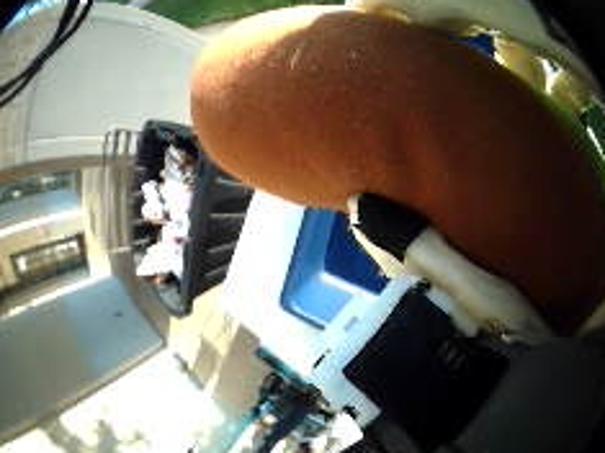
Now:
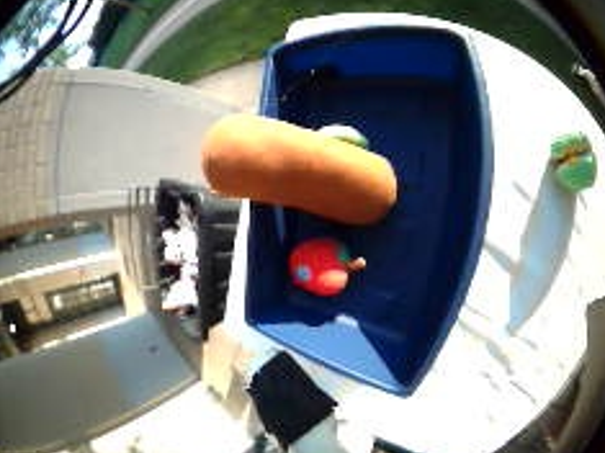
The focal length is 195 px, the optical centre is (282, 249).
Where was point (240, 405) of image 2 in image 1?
[207, 374]
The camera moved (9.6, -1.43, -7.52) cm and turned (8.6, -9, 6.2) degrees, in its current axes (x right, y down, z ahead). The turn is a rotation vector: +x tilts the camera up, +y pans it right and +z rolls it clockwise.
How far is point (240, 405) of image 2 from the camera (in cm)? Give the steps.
Same point in image 1: (207, 374)
Lens distortion: too large to triangulate
Depth: about 215.2 cm
